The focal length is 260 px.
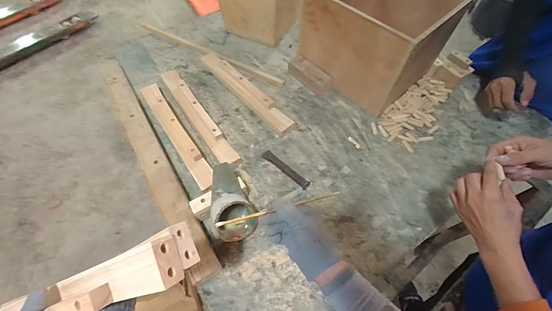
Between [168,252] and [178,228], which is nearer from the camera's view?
[168,252]

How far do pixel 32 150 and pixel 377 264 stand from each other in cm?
207.0

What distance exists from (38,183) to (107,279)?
5.742 ft

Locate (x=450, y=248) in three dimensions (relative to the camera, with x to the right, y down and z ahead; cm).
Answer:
(83.4, 44.4, 124.9)

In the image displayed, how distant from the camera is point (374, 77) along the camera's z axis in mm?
678

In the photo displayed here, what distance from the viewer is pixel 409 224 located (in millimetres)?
580

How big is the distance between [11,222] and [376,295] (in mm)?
1861

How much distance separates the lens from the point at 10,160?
5.260ft

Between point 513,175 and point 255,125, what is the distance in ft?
1.79

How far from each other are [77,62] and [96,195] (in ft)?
4.44

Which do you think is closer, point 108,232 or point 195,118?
point 195,118

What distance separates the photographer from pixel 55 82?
204.1 cm

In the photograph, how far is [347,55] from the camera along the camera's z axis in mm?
691

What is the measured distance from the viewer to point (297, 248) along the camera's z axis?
0.36 meters

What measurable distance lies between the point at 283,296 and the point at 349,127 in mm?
448

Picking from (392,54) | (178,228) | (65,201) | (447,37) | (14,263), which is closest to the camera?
(178,228)

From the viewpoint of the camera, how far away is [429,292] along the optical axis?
121.7 centimetres

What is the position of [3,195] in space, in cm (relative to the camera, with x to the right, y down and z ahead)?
(-161.5, 23.6, 154.9)

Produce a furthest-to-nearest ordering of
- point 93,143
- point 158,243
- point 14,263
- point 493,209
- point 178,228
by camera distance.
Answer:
point 93,143, point 14,263, point 493,209, point 178,228, point 158,243

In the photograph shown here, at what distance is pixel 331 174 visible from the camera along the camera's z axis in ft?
2.12

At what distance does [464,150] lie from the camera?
2.260 ft

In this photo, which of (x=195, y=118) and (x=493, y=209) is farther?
(x=195, y=118)

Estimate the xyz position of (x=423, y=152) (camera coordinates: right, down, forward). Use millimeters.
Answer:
(387, -9, 684)
